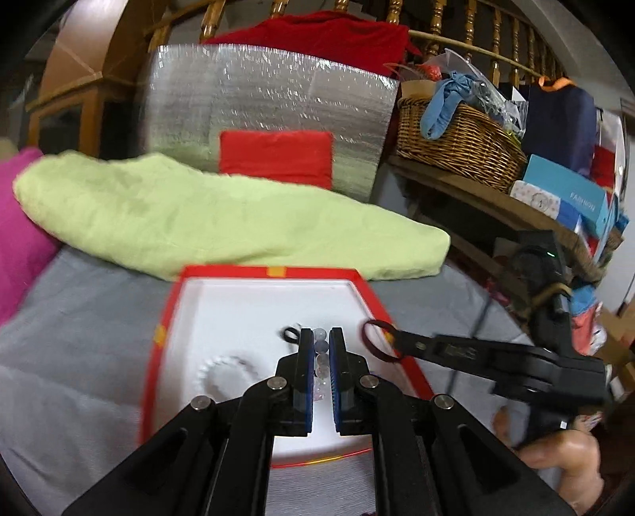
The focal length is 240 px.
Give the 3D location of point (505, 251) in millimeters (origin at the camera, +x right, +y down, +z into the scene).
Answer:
(684, -75, 690)

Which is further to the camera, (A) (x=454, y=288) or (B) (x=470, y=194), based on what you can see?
(B) (x=470, y=194)

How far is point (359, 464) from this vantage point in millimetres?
159

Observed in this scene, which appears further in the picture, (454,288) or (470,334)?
(454,288)

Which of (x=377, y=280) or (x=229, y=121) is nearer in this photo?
(x=377, y=280)

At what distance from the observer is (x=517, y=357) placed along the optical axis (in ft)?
0.267

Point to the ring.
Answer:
(379, 341)

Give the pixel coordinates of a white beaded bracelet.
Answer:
(222,373)

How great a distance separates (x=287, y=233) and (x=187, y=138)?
0.692 metres

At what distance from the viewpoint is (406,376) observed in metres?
0.245

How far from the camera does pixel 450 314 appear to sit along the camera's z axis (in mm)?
392

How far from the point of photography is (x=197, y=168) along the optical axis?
0.785m

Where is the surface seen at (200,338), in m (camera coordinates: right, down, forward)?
(-0.130, 0.074, 0.242)

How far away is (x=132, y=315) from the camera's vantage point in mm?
243

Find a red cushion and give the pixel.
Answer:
(276, 159)

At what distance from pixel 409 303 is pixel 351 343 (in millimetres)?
169

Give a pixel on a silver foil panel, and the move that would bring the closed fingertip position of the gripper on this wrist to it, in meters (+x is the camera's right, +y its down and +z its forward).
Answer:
(270, 99), offset (-0.168, -0.659, 0.578)

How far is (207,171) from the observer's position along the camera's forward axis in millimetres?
788

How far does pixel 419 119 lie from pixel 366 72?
0.319 metres

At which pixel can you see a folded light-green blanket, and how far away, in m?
[199,214], 0.343 m

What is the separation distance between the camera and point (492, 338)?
13.87 inches

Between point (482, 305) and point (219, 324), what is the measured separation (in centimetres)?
51.2

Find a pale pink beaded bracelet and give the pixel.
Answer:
[320,357]
